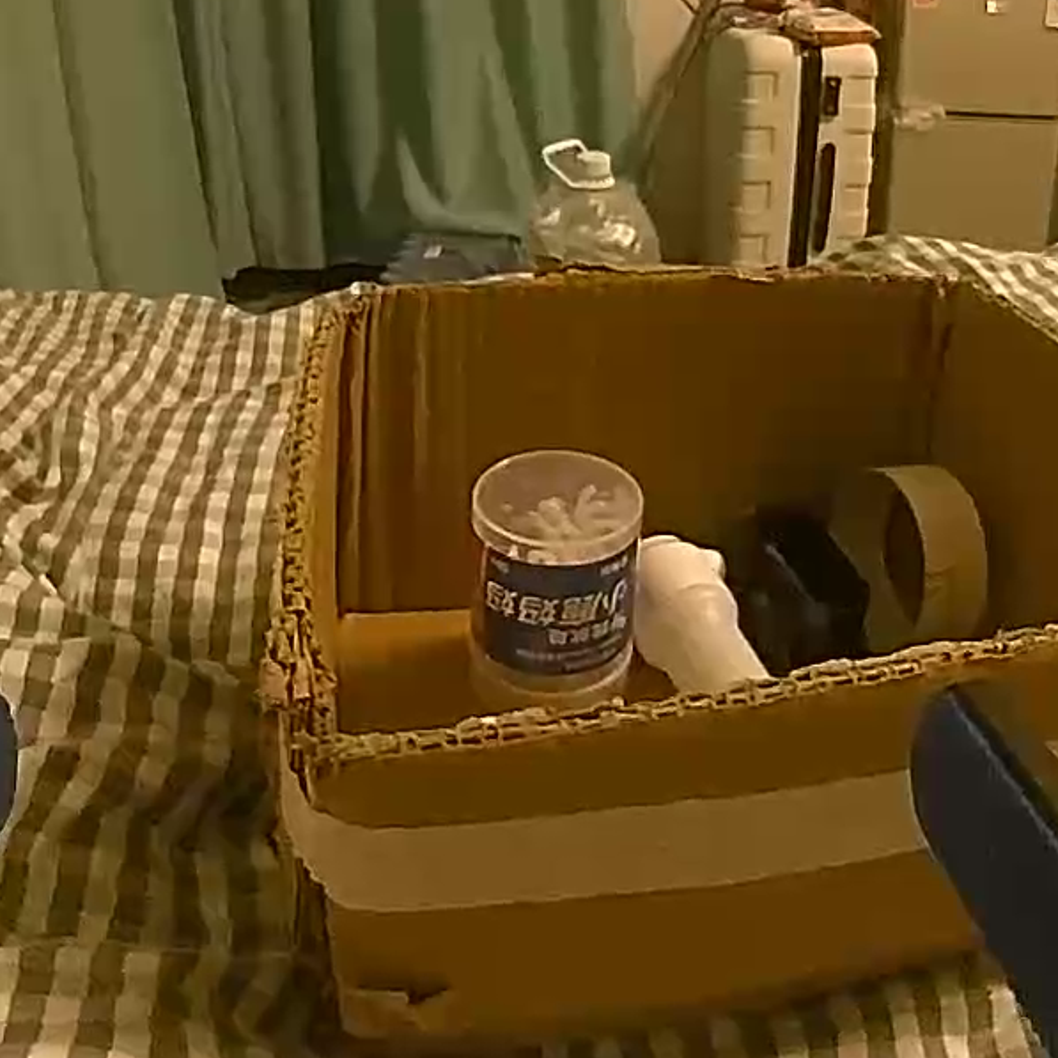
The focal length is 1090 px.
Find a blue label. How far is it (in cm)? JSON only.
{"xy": [553, 578], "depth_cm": 35.7}
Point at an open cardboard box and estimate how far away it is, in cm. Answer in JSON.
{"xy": [734, 830], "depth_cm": 21.5}
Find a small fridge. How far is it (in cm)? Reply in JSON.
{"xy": [972, 84], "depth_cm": 188.8}
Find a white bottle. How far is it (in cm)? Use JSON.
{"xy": [695, 621], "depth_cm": 39.9}
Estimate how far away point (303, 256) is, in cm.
247.8
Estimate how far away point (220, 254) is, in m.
2.406
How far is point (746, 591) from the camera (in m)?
0.429
